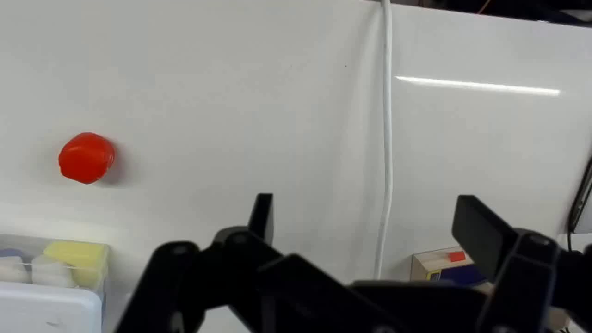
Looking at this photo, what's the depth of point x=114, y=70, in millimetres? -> 386 millimetres.
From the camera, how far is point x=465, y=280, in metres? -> 0.557 metres.
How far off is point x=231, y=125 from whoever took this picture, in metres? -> 0.431 metres.
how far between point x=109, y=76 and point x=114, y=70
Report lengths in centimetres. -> 0.9 centimetres.
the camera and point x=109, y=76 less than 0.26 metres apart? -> Nope.
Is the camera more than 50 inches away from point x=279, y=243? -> Nope.
